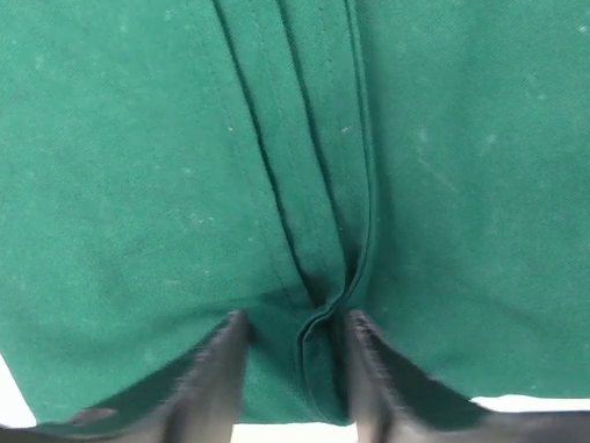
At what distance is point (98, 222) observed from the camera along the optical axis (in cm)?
15.1

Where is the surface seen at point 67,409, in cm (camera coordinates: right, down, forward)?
(-8.9, 7.3, 17.7)

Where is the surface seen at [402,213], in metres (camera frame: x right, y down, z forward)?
(0.032, -0.002, 0.134)

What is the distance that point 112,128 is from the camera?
142 mm

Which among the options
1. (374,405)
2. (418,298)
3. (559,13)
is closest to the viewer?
(374,405)

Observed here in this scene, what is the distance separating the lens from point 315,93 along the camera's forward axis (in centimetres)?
12.9

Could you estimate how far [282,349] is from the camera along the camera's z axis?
0.147m

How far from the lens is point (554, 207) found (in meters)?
0.126

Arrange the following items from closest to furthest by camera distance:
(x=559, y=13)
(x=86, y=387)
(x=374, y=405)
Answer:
(x=374, y=405) < (x=559, y=13) < (x=86, y=387)

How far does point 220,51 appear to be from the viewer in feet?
0.420

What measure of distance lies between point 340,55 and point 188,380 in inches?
3.58

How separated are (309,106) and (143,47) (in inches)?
1.96

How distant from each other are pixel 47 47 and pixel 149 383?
0.110 meters

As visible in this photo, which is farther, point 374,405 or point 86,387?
point 86,387

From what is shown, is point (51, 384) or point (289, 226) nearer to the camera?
point (289, 226)

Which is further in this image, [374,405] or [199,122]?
[199,122]

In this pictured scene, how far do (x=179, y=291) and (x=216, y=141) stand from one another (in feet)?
0.169

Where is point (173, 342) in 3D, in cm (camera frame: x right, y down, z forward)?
(-4.3, 4.3, 16.1)

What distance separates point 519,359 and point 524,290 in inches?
1.02

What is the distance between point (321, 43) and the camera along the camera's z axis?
0.126m

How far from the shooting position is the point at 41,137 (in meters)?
0.150

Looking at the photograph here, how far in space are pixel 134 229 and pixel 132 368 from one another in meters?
0.055

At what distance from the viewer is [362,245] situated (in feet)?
0.448
